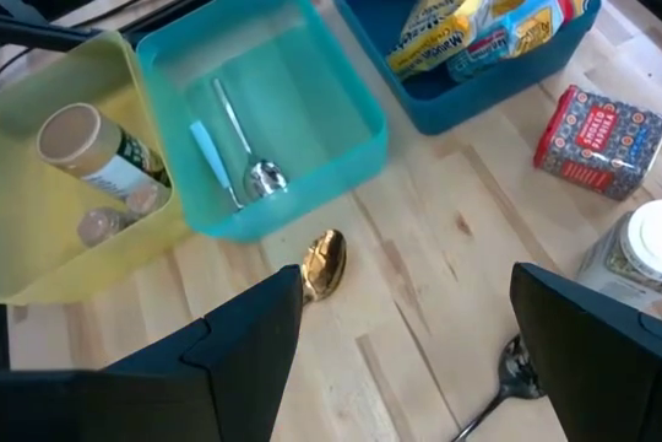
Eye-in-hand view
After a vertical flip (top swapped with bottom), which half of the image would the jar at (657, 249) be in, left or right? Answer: right
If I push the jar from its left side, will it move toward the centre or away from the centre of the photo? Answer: away from the centre
